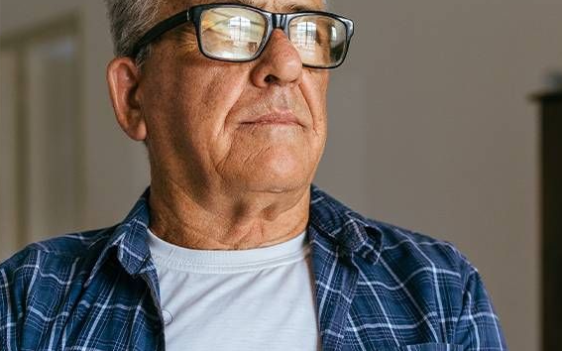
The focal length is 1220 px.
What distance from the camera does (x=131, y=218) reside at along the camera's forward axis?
4.79 ft

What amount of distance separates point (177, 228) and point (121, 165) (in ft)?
14.8

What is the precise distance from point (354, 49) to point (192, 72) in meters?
3.63

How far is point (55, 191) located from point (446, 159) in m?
2.84

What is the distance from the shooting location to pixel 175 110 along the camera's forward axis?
1.43 metres

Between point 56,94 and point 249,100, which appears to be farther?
point 56,94

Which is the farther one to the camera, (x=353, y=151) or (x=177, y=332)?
(x=353, y=151)

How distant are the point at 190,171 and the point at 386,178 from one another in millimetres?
3349

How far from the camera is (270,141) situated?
1375mm

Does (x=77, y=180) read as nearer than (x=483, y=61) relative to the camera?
No

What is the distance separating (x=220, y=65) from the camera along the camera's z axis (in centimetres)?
138

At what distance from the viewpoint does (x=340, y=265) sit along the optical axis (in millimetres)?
1412

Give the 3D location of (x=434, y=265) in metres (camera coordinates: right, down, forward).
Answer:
(0.18, 0.10, 1.40)

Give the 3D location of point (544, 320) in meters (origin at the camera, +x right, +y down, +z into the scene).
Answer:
(0.71, 0.39, 3.27)

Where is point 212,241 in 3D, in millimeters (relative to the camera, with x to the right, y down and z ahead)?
(-82, 79, 1459)

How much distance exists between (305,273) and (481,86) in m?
2.97

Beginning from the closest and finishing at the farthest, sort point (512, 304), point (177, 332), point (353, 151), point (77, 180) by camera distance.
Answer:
point (177, 332) < point (512, 304) < point (353, 151) < point (77, 180)

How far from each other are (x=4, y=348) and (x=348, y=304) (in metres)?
0.38

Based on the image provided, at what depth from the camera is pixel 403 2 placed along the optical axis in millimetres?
4681

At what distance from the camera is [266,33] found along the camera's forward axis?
138 centimetres

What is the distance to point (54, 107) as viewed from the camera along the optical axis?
6.62 metres

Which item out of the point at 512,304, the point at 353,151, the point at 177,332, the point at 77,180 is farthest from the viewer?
the point at 77,180

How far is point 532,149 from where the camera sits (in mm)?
4058
